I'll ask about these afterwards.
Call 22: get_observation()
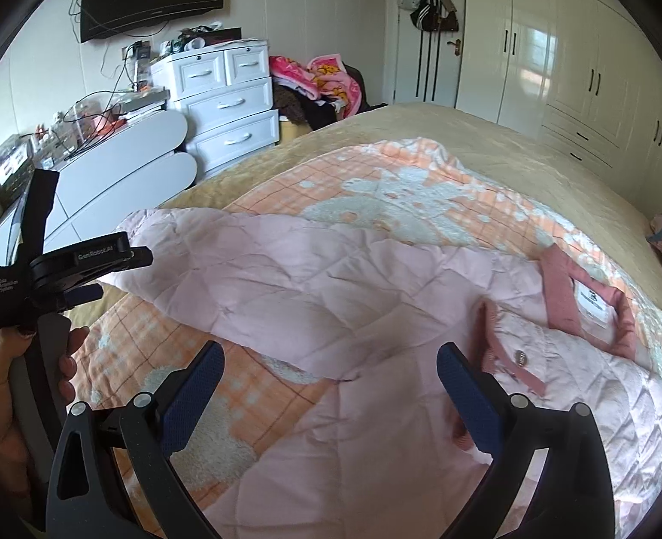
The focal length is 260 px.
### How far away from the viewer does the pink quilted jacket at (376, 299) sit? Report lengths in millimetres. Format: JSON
{"answer_mm": 235}

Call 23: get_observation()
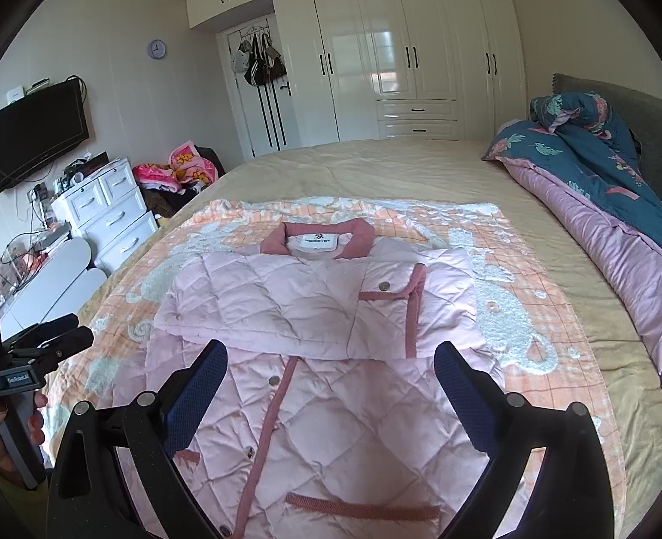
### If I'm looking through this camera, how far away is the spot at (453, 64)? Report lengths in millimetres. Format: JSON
{"answer_mm": 1672}

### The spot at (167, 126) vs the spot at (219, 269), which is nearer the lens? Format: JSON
{"answer": "spot at (219, 269)"}

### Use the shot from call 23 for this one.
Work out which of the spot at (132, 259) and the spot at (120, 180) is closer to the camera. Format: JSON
{"answer": "spot at (132, 259)"}

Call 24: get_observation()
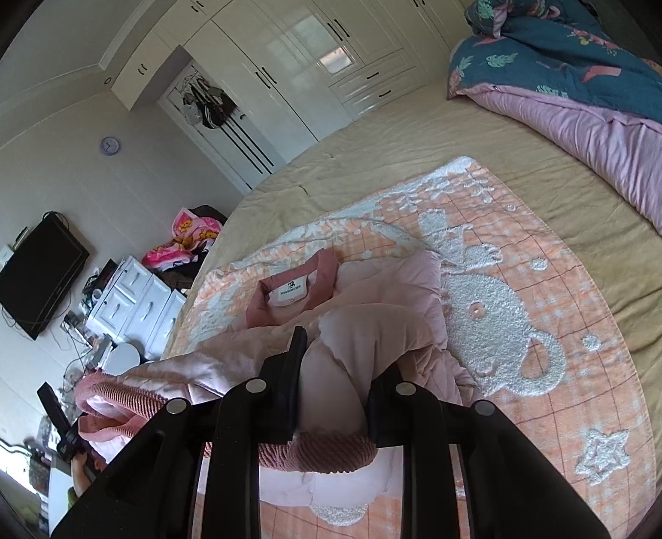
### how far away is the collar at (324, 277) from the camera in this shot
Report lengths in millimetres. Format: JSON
{"answer_mm": 465}

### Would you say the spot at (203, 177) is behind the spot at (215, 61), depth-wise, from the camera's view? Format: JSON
{"answer": true}

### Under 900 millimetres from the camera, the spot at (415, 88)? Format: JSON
{"answer": false}

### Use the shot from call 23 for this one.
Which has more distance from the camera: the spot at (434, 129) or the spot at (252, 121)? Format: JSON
{"answer": "spot at (252, 121)"}

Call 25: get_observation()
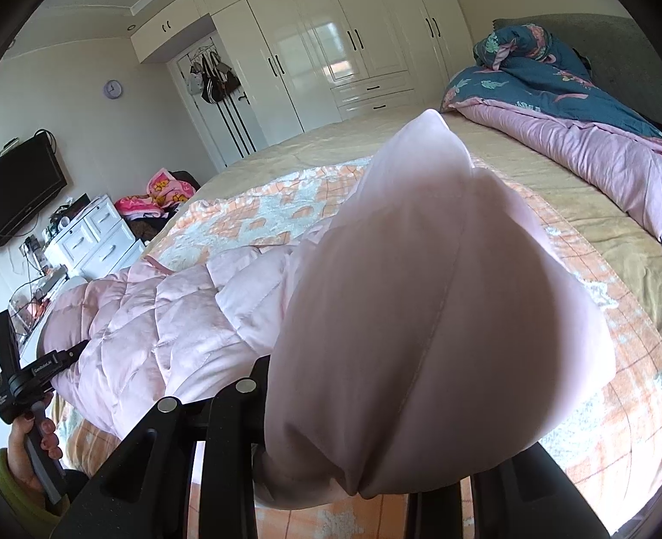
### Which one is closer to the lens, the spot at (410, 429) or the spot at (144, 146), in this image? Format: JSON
{"answer": "spot at (410, 429)"}

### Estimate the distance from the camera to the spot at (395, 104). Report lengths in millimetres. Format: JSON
{"answer_mm": 2165}

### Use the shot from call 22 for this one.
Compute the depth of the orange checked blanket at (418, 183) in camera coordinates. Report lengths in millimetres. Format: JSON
{"answer_mm": 455}

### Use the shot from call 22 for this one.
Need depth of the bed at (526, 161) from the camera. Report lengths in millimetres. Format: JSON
{"answer_mm": 671}

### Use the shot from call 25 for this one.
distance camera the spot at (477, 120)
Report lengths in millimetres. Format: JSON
{"answer_mm": 733}

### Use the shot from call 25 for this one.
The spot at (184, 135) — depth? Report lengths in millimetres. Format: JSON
{"answer_mm": 2568}

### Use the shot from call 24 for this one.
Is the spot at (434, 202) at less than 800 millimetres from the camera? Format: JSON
{"answer": true}

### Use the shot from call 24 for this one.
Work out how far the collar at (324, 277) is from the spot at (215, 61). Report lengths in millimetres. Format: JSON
{"answer_mm": 2580}

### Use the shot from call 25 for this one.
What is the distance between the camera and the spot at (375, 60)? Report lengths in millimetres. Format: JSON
{"answer_mm": 1890}

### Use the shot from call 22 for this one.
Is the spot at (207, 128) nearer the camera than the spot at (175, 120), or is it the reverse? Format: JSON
{"answer": "spot at (175, 120)"}

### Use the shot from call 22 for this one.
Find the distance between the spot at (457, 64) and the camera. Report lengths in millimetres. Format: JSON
{"answer_mm": 1831}

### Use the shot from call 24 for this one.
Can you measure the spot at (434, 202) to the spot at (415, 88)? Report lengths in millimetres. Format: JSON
{"answer_mm": 2148}

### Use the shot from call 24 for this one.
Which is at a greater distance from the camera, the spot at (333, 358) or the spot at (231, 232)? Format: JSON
{"answer": "spot at (231, 232)"}

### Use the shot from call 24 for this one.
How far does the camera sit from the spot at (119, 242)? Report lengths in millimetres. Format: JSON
{"answer_mm": 1628}

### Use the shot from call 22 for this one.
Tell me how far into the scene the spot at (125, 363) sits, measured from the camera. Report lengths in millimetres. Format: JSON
{"answer_mm": 203}

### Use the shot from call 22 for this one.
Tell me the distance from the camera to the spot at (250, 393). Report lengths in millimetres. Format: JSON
{"answer_mm": 204}

